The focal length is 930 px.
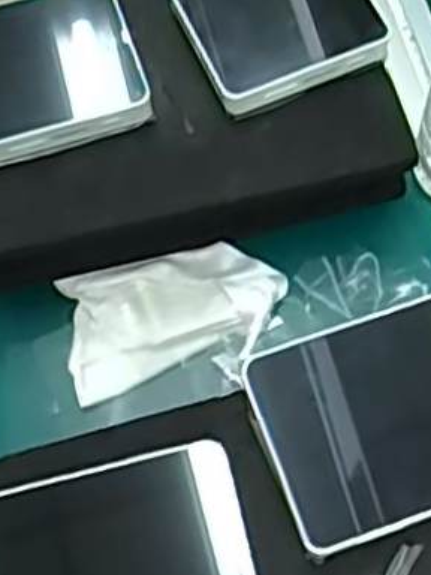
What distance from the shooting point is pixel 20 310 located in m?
0.54

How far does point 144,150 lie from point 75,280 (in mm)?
86

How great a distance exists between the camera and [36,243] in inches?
18.91

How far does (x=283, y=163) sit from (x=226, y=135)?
3.5cm

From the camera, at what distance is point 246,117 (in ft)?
1.65

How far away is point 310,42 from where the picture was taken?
49.5cm

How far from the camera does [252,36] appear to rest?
0.50 metres

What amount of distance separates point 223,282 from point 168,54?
0.412 ft

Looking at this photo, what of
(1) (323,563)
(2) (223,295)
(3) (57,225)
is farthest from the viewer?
(2) (223,295)

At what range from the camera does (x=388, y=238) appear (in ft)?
1.80

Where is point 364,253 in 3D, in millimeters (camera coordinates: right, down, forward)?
(88, -20, 548)

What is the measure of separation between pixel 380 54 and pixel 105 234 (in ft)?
0.58

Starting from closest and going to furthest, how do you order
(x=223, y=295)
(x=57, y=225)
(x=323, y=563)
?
(x=323, y=563) → (x=57, y=225) → (x=223, y=295)

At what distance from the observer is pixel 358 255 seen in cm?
54.8

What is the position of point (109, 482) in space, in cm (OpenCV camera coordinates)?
(-4.9, 9.1, 43.3)

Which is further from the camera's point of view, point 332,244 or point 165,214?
point 332,244

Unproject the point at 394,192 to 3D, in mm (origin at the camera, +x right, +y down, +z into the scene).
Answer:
(106, -56, 548)

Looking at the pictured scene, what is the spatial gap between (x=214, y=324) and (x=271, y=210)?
7.1cm

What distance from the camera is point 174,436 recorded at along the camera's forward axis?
36.5 centimetres

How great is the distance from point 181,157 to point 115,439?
6.99 inches

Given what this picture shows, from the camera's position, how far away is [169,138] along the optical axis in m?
0.50

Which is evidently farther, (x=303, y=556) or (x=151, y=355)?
(x=151, y=355)

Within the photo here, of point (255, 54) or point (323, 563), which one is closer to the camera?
point (323, 563)
